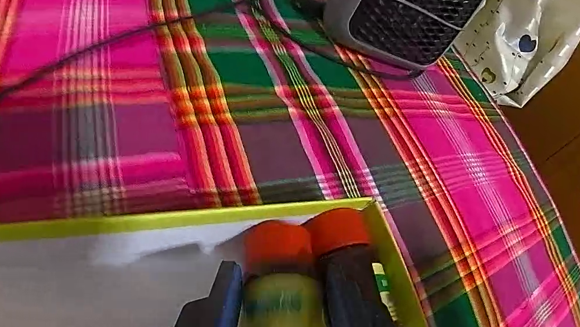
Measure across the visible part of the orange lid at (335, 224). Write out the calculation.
True span ≈ 1.6 cm
Endpoints: (332, 210), (341, 247)
Span in pixels = sqrt((341 - 332)^2 + (247 - 210)^2) = 38 px
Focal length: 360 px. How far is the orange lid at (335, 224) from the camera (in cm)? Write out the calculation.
Distance = focal length * true span / span in pixels = 360 * 1.6 / 38 = 15.2 cm
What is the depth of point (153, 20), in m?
0.214
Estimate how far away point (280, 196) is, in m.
0.181
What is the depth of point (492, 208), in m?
0.251
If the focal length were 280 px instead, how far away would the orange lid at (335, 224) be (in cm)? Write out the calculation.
Distance = focal length * true span / span in pixels = 280 * 1.6 / 38 = 11.8 cm
